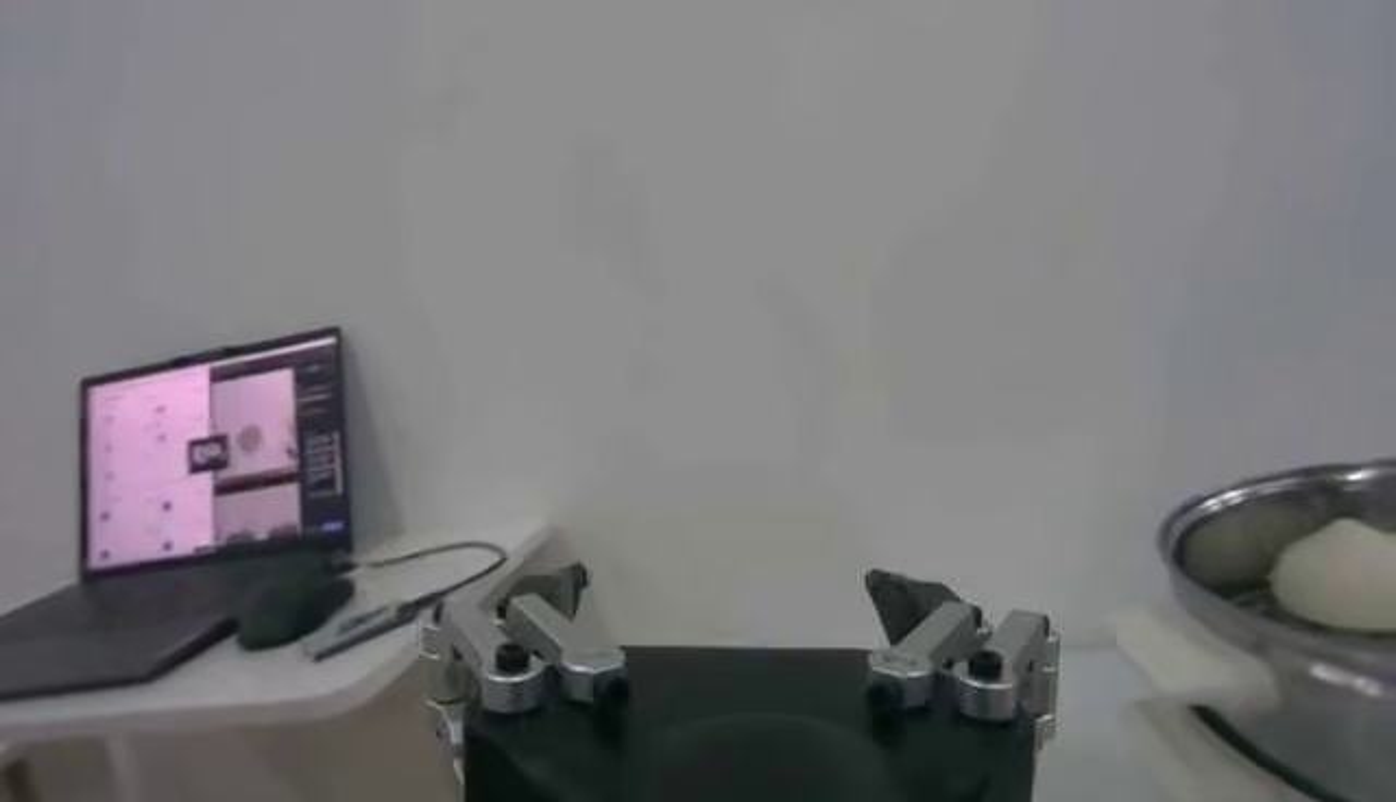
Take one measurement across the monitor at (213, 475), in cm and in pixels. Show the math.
Real size ~ 23.2 cm
Edge pixels: (202, 356), (221, 549)
Apparent size = sqrt((221 - 202)**2 + (549 - 356)**2) = 194 px
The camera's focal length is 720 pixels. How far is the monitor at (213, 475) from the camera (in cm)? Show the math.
Depth = focal length * real size / apparent size = 720 * 23.2 / 194 = 86.1 cm
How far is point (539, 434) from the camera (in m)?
0.794
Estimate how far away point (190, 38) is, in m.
0.838
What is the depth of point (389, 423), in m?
0.833
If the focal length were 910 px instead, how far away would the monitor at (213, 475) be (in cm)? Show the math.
Depth = focal length * real size / apparent size = 910 * 23.2 / 194 = 108.8 cm
